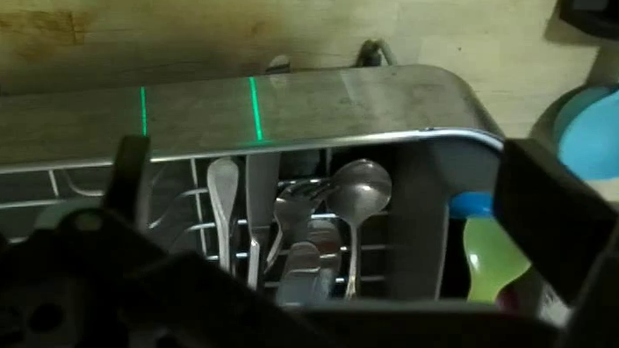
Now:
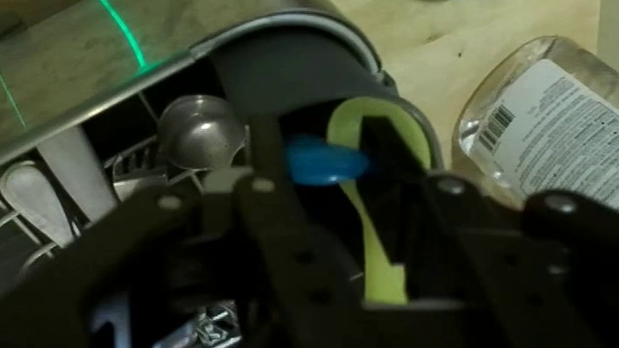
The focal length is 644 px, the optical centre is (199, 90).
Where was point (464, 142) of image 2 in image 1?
hidden
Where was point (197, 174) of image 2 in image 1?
[335, 218]
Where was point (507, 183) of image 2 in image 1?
hidden
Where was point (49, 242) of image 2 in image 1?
[210, 222]
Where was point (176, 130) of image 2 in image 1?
[345, 181]
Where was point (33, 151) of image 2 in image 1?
[241, 153]
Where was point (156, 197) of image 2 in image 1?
on the gripper
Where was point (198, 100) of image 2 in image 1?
[373, 167]
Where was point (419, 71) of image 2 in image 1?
hidden
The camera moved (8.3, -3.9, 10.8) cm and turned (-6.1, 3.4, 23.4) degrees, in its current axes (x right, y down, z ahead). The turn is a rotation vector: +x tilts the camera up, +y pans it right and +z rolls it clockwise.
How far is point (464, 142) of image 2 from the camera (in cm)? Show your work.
Same point in image 1: hidden, so can't triangulate
Depth ≈ 43.3 cm
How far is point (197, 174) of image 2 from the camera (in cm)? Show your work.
Same point in image 1: (335, 218)
Lens distortion: small
Corrected for the turn = (335, 218) rotated by (6.1, -3.4, -23.4) degrees = (320, 94)
Parallax in x = 320 − 197 = 123 px
Pixels from centre = 320 − 199 = 121 px
Depth = (focal length × move right − pixels from centre × move ahead) ÷ parallax = (644 × 8.3 − 121 × 10.8) ÷ 123 = (5345.2 − 1306.8) ÷ 123 = 4038.4 ÷ 123 = 32.8 cm
